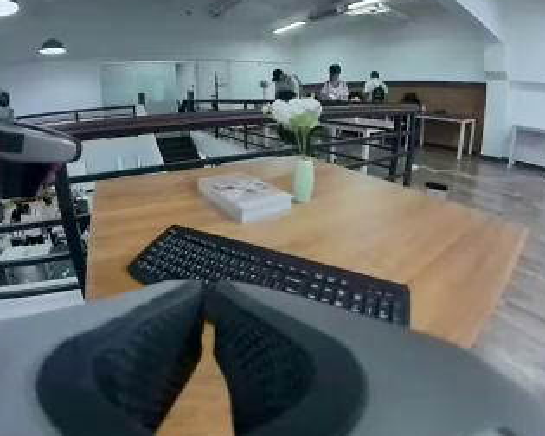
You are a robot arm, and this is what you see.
Give a pixel on the keyboard, and its distance along the optical axis in m. -> (272, 272), 0.43 meters
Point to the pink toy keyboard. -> Not in the image
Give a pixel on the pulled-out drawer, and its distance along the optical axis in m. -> Can't see any pulled-out drawer
